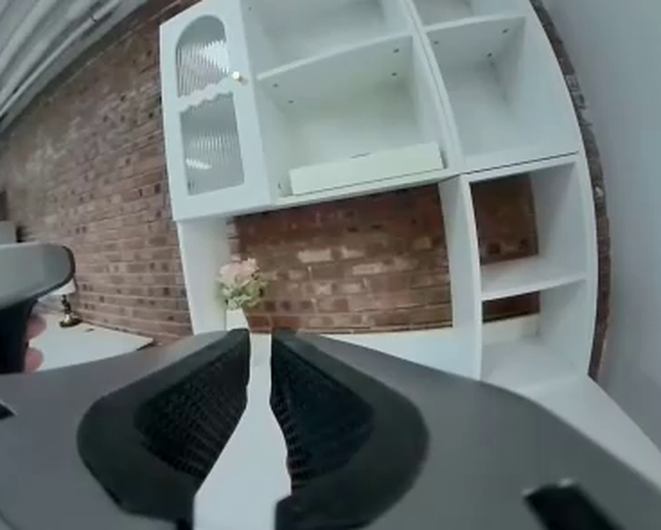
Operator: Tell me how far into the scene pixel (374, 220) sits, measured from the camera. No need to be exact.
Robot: 0.87 m.
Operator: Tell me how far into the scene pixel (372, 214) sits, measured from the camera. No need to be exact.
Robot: 0.87 m.
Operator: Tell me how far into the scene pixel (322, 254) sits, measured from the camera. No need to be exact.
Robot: 0.93 m.
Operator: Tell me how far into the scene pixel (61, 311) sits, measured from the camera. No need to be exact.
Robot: 1.38 m.
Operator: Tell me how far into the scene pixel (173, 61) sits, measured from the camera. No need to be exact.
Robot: 0.55 m.
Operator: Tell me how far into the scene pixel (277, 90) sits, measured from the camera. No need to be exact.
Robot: 0.62 m.
